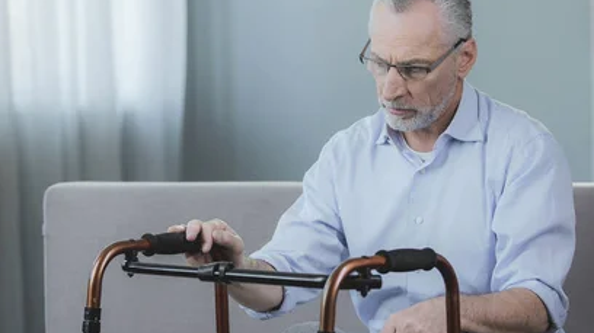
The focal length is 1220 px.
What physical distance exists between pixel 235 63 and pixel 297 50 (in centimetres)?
25

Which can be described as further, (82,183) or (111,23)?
(111,23)

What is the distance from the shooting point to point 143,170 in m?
4.41

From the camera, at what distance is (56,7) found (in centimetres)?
416

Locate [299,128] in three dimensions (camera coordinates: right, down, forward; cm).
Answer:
(1, -15, 472)

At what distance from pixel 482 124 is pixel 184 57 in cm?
268

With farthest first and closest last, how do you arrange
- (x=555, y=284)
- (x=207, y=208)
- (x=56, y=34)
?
(x=56, y=34) → (x=207, y=208) → (x=555, y=284)

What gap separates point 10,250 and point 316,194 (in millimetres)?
2300

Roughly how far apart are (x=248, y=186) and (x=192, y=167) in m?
2.40

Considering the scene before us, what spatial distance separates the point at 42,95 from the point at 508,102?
1.74 meters

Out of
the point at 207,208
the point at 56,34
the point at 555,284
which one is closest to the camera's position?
the point at 555,284

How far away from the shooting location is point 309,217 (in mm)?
2007

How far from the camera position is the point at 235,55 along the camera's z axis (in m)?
4.70

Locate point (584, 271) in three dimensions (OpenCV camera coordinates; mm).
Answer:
(529, 193, 2265)

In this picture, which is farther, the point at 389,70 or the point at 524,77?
the point at 524,77

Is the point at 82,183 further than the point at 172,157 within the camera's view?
No

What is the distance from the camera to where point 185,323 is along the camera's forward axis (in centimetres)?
233

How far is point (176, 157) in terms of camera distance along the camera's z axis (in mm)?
4496

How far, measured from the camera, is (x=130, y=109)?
4.38 m

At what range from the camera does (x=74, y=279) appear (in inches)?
91.6

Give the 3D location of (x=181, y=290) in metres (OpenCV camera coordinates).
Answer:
(-0.22, 0.24, 2.33)

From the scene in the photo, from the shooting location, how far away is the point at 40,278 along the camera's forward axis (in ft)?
13.8

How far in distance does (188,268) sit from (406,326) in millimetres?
293
